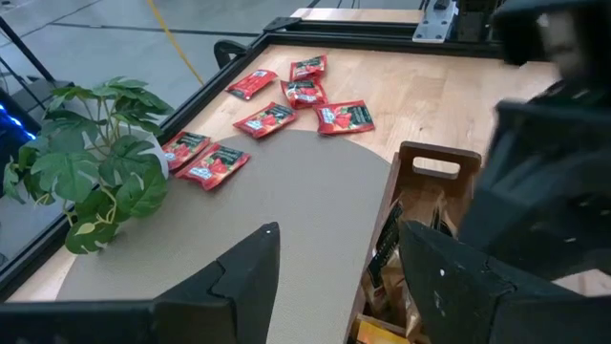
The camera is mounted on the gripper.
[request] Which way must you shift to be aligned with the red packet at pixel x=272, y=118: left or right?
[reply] Left
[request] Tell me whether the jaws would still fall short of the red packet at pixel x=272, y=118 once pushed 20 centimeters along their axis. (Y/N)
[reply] Y
